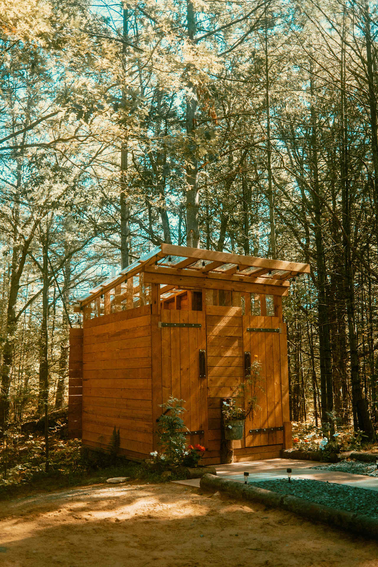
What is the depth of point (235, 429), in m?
6.38
